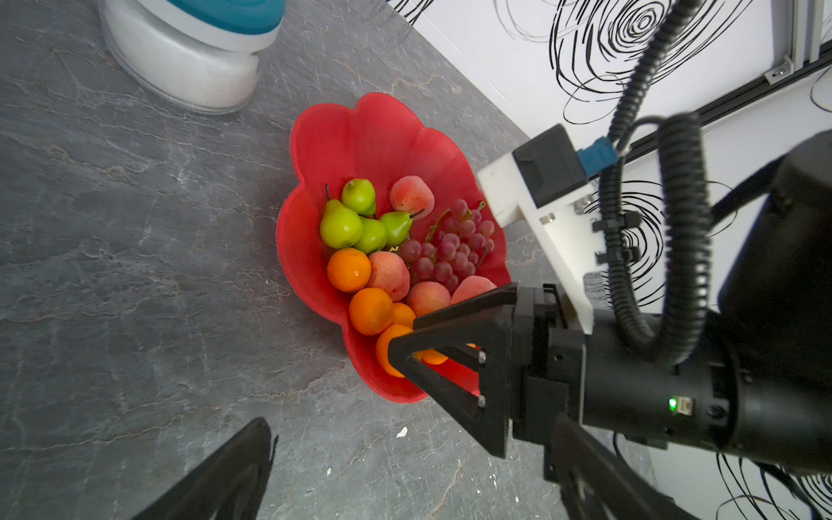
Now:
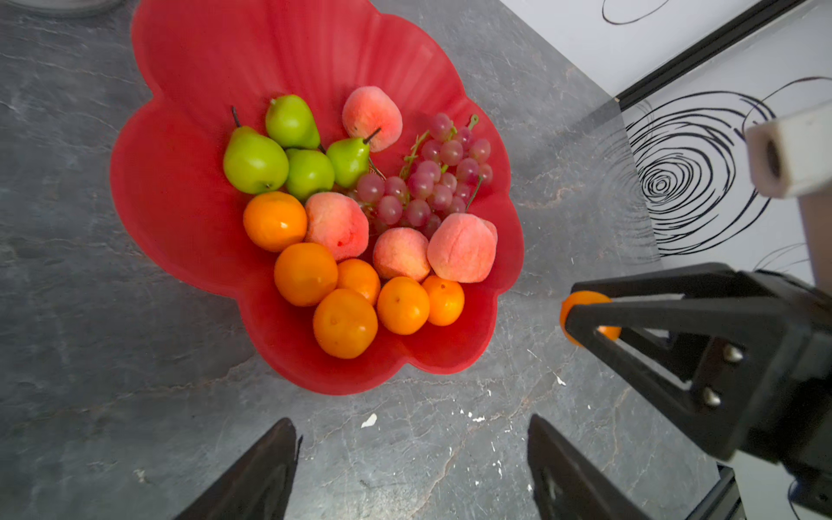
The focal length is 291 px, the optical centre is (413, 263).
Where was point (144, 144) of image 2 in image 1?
[290, 219]
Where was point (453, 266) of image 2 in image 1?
hidden
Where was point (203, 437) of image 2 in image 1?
[291, 435]
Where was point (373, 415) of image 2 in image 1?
[405, 428]
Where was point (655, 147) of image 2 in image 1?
hidden
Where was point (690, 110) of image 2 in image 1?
[628, 193]
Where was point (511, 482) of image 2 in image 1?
[503, 493]
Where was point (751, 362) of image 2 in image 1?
moved
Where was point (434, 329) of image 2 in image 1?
hidden
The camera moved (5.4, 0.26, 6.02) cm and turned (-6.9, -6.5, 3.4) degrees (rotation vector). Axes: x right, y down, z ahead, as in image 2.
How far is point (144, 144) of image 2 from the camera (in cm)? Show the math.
Same point in image 1: (290, 219)
Lens distortion: small
Corrected for the turn = (290, 219) rotated by (6.9, 6.5, -3.4) degrees = (322, 191)
Parallax in x = 322 - 144 = 178 px
Pixels from centre = 322 - 413 = -91 px
Depth = (focal length * move right - pixels from centre * move ahead) / parallax = (291 * 5.4 - (-91) * 6.02) / 178 = (1571.4 - (-547.82)) / 178 = 2119.22 / 178 = 11.9 cm
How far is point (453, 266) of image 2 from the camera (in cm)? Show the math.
Same point in image 1: hidden, so can't triangulate
Estimated depth ≈ 17.3 cm
